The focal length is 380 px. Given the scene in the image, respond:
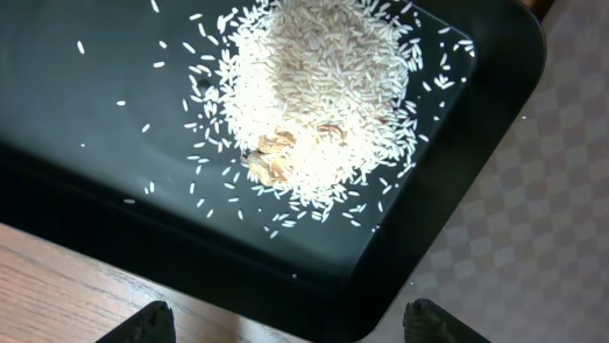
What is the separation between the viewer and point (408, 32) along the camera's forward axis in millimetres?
197

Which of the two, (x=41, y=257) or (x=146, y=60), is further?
(x=41, y=257)

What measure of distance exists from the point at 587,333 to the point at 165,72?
0.317m

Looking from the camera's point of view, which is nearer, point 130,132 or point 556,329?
point 130,132

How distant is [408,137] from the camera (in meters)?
0.213

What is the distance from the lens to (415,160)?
0.218 meters

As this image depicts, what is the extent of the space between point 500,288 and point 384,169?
0.376 ft

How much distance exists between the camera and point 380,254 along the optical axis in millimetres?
223

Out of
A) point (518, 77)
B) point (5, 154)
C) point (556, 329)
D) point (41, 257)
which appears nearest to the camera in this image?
point (518, 77)

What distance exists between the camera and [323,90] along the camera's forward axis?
0.199 meters

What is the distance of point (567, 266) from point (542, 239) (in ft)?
0.093

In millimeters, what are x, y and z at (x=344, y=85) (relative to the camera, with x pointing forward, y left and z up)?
(200, -20, 44)

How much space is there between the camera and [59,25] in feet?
0.604

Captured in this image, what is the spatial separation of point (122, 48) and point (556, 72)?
8.94 inches

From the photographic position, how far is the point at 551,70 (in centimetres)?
20.8

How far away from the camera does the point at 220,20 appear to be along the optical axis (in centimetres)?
18.9

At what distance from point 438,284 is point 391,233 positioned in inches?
2.13

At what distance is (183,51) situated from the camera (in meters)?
0.191

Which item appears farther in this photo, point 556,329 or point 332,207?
point 556,329

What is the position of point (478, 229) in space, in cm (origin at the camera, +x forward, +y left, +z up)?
(23.2, -10.5, -3.5)

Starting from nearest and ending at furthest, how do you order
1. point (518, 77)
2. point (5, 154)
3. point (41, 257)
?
point (518, 77) → point (5, 154) → point (41, 257)

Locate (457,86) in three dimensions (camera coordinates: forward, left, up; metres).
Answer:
(0.207, -0.081, 0.045)

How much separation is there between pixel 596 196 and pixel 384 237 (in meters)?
0.129
